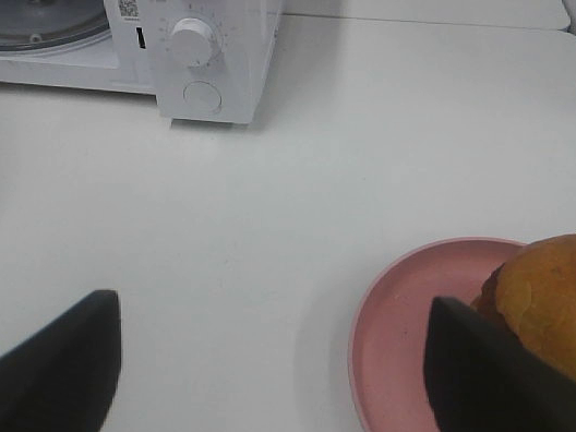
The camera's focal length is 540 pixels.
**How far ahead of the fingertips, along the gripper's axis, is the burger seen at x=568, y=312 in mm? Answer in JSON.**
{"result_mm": 122}

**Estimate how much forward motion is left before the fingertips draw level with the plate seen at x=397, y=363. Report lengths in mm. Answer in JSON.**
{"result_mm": 196}

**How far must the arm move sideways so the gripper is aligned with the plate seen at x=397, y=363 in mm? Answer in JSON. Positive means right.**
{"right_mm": 76}

